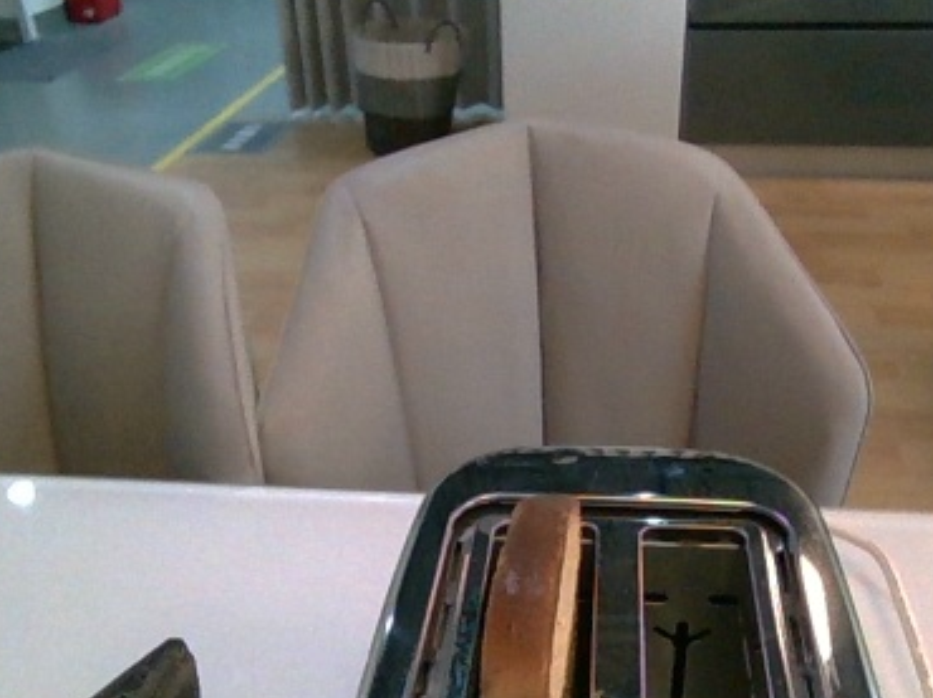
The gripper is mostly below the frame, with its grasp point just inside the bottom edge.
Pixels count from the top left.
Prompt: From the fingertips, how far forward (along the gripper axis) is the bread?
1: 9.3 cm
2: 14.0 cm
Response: 2

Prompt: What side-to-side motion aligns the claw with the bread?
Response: 0.7 cm to the left

